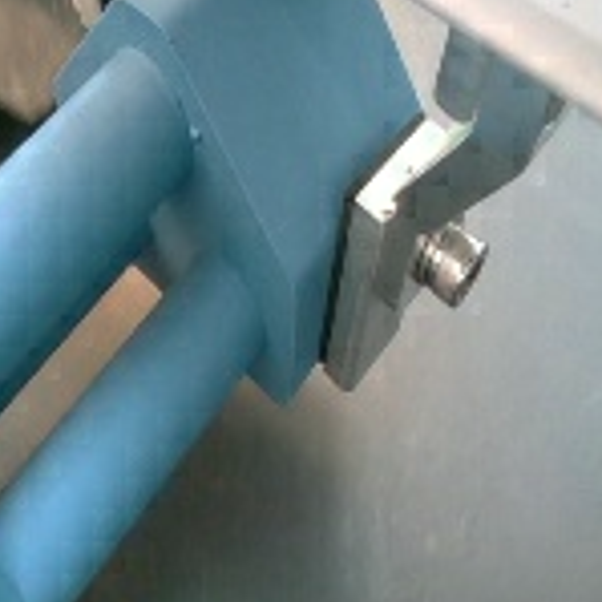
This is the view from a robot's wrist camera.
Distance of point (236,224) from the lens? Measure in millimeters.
About 124 millimetres.
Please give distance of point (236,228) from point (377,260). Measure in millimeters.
About 28 millimetres.
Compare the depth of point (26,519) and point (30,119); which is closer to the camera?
Point (26,519).
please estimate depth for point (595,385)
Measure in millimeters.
About 182 millimetres.
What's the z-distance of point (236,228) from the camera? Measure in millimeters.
About 124 millimetres.
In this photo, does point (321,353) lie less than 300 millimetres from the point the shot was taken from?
Yes.
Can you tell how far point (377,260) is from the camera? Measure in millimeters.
About 120 millimetres.
